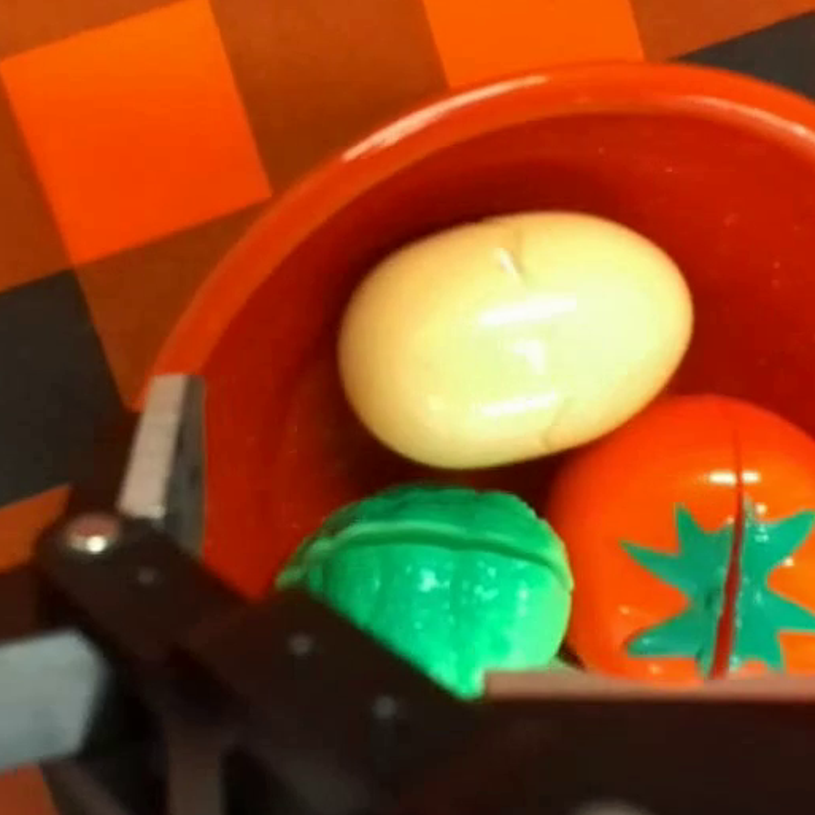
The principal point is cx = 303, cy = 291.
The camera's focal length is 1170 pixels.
Input: in camera coordinates (x right, y down, z forward), what is the position of the egg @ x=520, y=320? use cm.
Output: (3.8, 0.5, 19.9)
